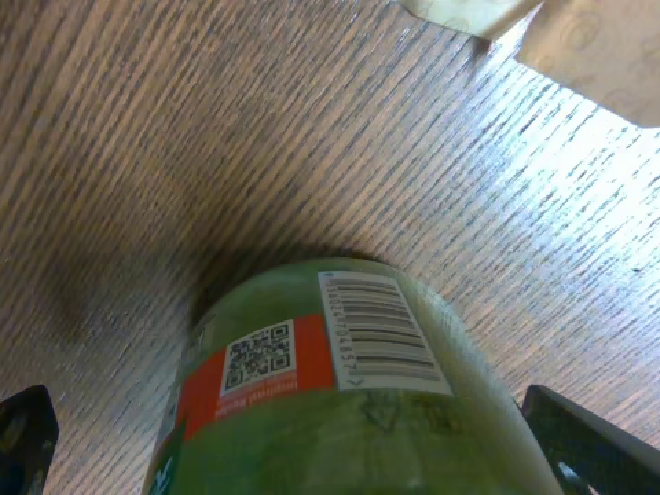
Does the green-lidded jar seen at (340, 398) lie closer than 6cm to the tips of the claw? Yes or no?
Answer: Yes
